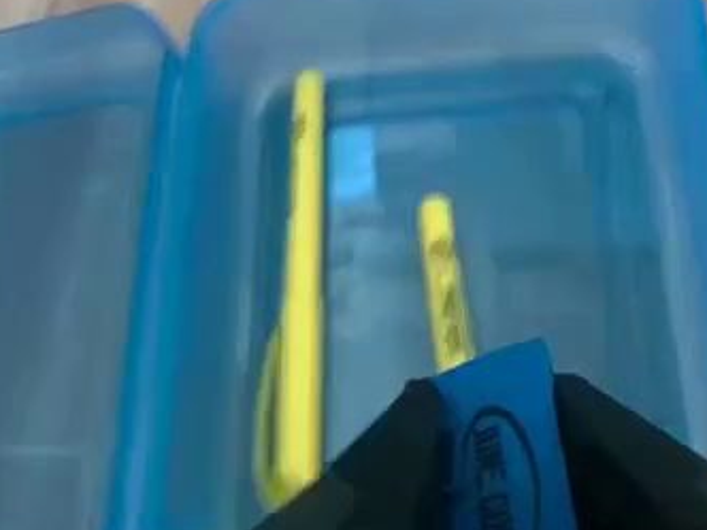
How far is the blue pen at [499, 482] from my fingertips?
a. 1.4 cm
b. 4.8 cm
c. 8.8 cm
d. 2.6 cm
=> d
